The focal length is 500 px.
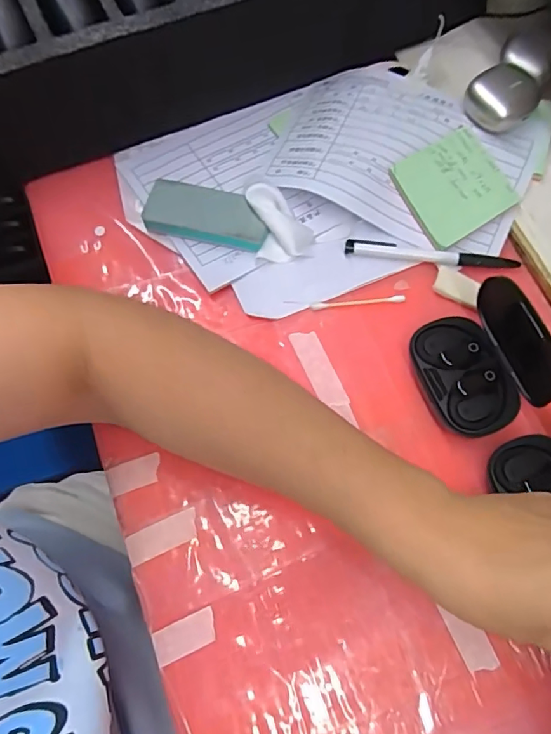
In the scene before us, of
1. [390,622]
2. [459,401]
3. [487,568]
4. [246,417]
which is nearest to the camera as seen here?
[487,568]

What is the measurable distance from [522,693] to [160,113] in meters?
0.492

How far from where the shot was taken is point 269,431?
25.9 centimetres

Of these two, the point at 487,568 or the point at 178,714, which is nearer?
the point at 487,568

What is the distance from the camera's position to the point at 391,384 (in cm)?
35.7

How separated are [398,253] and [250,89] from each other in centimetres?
19.6

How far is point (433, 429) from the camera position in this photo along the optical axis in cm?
33.7

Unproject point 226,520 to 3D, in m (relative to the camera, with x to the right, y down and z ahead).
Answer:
(-0.030, 0.100, 0.320)

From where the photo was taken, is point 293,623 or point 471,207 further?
point 471,207

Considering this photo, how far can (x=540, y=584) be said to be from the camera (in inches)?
8.24

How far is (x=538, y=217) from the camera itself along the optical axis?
0.389 metres

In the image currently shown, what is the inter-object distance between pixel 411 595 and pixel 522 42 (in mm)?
456

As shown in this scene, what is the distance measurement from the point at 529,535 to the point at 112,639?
0.276 m

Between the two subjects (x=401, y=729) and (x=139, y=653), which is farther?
(x=139, y=653)

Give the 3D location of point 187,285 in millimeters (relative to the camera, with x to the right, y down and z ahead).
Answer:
(-63, -58, 396)

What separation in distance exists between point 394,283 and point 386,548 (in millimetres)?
221

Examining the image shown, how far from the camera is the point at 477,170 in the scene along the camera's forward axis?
0.400m

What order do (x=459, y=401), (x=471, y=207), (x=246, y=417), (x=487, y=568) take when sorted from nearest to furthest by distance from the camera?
(x=487, y=568) → (x=246, y=417) → (x=459, y=401) → (x=471, y=207)

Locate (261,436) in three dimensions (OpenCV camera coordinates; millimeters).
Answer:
(-6, 37, 259)

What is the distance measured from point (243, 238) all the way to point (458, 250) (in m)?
0.166

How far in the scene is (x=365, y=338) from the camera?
37.2 centimetres

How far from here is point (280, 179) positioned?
0.413 meters

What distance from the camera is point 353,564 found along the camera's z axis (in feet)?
0.995
